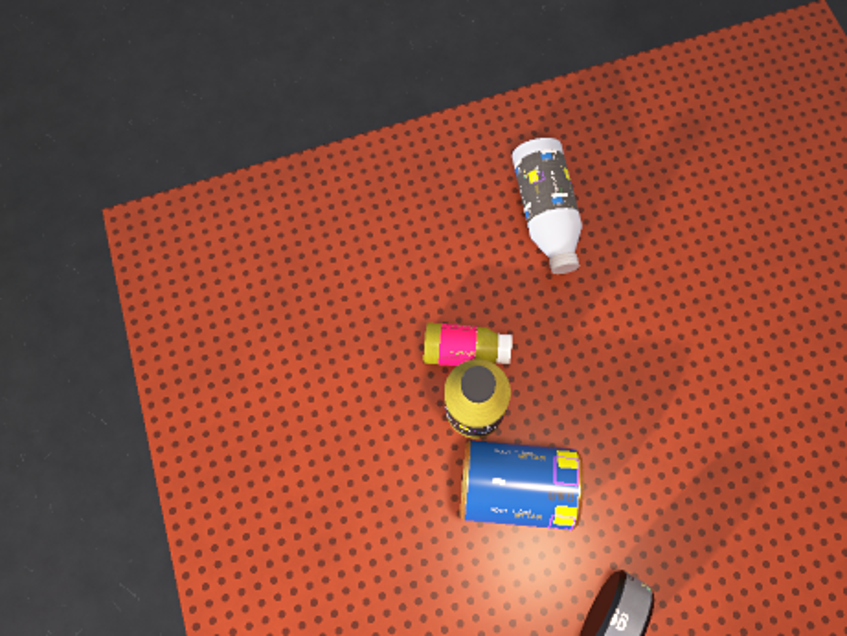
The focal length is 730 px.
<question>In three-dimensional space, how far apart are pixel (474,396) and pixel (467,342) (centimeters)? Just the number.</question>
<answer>11.9</answer>
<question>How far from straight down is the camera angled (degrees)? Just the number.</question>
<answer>16</answer>
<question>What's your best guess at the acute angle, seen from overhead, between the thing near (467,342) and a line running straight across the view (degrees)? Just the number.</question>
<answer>6</answer>
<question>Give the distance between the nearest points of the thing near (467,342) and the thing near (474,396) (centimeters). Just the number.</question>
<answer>0.9</answer>
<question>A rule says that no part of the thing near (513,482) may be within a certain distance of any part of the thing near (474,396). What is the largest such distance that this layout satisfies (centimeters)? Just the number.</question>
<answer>0.7</answer>
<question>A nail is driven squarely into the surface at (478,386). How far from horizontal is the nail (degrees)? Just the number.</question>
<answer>89</answer>
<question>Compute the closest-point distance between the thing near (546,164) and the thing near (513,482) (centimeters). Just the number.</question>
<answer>18.4</answer>
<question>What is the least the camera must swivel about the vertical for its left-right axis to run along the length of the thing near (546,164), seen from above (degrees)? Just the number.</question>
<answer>80</answer>
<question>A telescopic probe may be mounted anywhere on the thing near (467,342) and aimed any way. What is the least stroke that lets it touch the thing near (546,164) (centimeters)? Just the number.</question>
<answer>8.1</answer>
